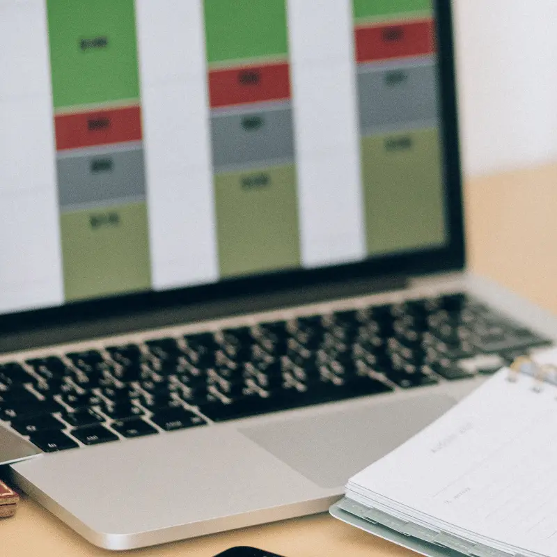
Tell me the distance from the viewpoint to the laptop trackpad at (347, 436). Give it in cm.
=> 77.0
